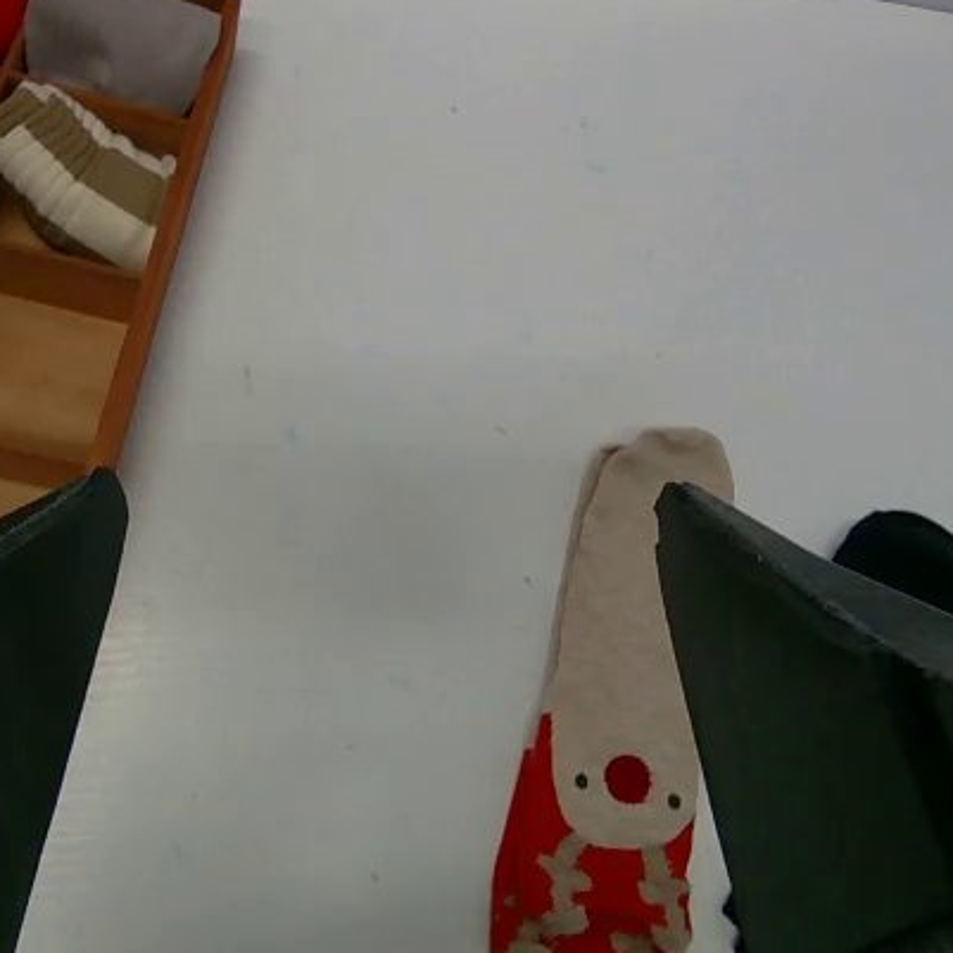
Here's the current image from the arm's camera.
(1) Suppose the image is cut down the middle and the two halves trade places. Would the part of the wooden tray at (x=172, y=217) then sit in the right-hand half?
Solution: Yes.
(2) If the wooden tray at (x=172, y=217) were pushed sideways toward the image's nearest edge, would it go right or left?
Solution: Left.
